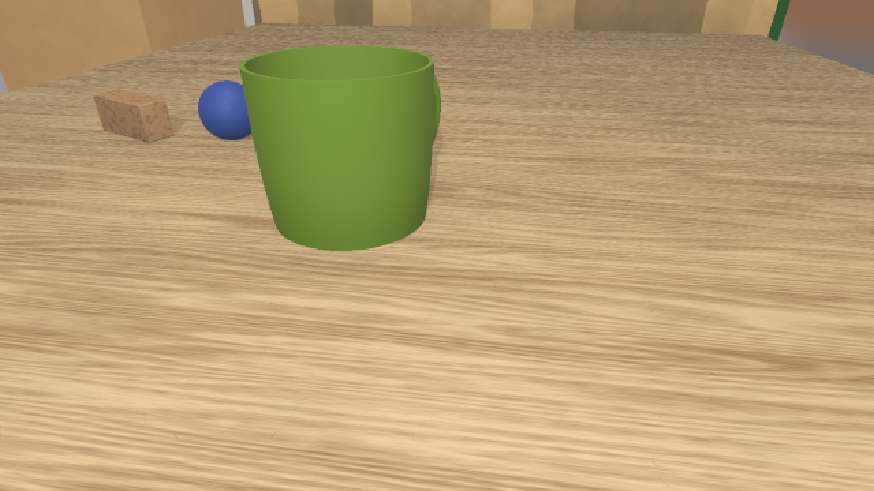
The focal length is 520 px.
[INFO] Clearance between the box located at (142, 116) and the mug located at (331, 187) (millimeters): 159
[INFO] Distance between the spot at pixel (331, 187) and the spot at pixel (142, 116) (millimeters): 231
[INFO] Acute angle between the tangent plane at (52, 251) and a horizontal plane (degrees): 0
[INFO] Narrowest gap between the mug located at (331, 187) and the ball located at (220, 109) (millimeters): 102
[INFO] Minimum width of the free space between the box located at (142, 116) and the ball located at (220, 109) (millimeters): 28
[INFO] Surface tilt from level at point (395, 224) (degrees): 83
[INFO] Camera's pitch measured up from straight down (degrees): 60
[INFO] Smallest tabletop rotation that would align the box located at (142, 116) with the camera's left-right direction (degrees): 31
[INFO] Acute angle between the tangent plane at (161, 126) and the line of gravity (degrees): 0
